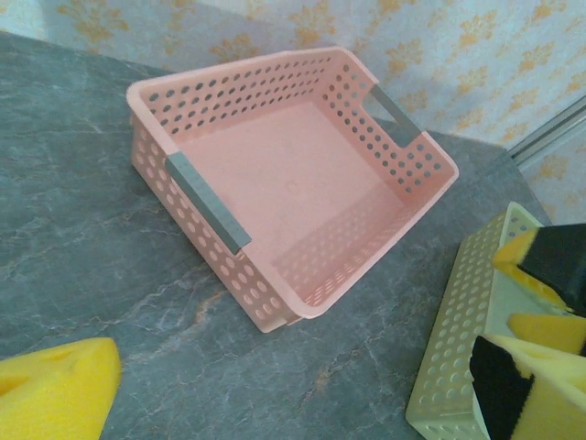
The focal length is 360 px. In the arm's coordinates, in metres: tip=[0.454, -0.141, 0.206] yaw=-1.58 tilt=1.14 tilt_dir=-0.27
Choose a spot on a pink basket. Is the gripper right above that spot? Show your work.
Pink basket: at (293, 174)
Where the gripper would land: (155, 425)
Gap right in the picture ~ 0.096 m
Gap up in the picture ~ 0.247 m
Picture right, in the arm's axes = (cos(yaw), sin(yaw)) = (cos(-1.58), sin(-1.58)) = (-0.009, -1.000)
Picture up, in the arm's axes = (-sin(yaw), cos(yaw)) = (1.000, -0.009)
Move = gap right * picture right + gap up * picture up = 0.096 * (-0.009, -1.000) + 0.247 * (1.000, -0.009) = (0.246, -0.098) m
Goal = tip + move = (0.454, -0.141) + (0.246, -0.098) = (0.700, -0.239) m
Distance to move = sqrt(0.246**2 + (-0.098)**2) = 0.265 m
Lined up (within 0.02 m)? 0.265 >= 0.02, so no
